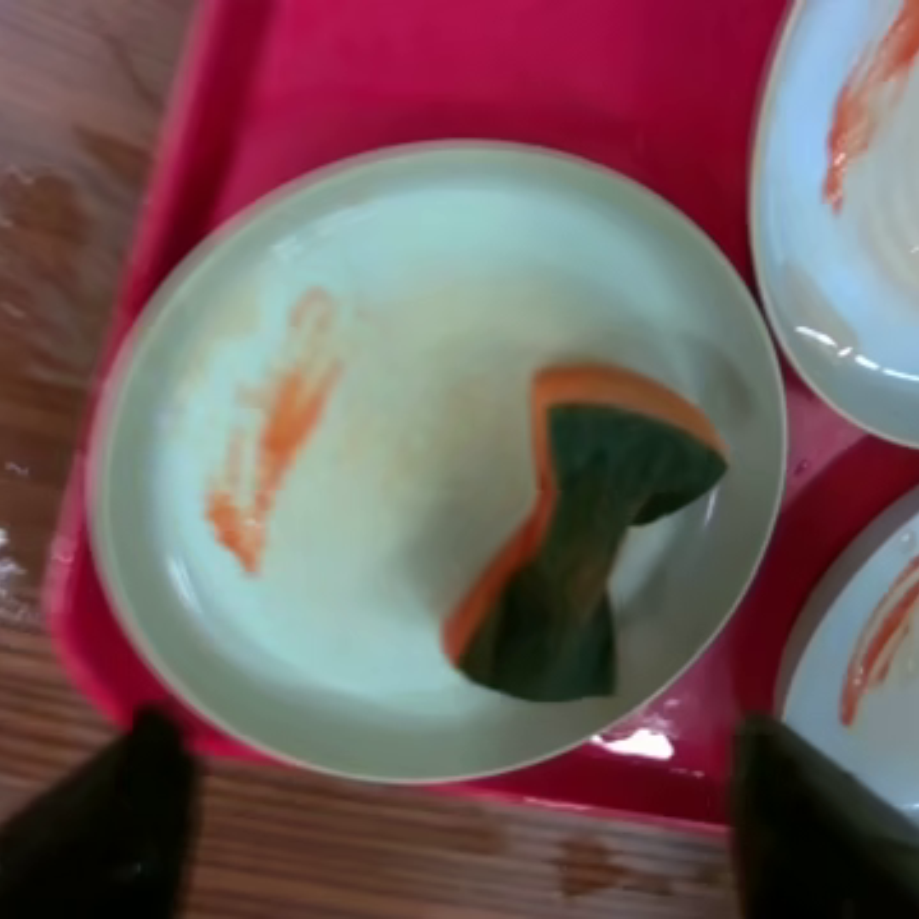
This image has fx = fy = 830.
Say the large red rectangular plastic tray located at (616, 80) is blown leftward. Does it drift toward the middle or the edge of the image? the middle
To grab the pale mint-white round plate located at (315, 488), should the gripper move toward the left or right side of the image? left
